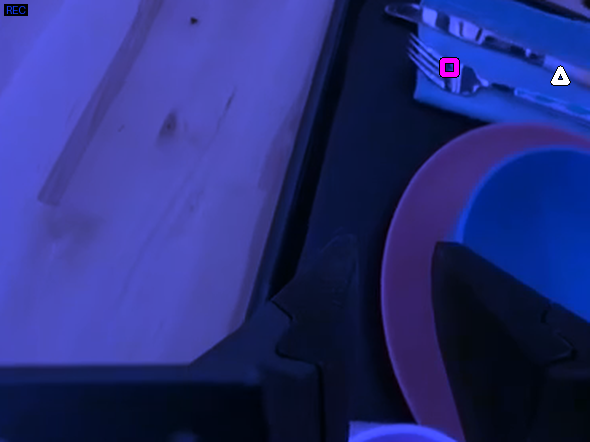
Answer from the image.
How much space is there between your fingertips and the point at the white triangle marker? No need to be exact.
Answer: 36 cm
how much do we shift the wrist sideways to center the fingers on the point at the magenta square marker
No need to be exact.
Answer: Right: 6 cm
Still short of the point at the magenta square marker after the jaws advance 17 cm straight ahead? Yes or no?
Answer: Yes
